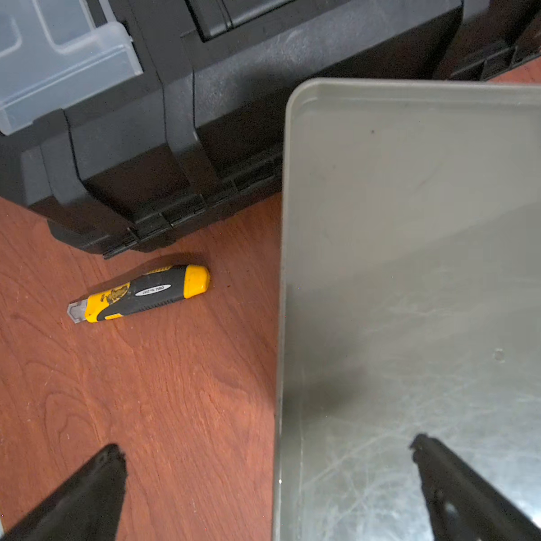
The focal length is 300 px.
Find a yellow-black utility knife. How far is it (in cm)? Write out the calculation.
Location: (171, 284)
Edges: (68, 313), (208, 273)
Span in pixels = sqrt((208 - 68)^2 + (313 - 273)^2) = 146 px
True span ≈ 16.7 cm
Distance from the camera = focal length * true span / span in pixels = 300 * 16.7 / 146 = 34.3 cm
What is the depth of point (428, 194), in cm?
14.1
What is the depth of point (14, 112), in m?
0.163
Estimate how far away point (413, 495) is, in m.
0.130
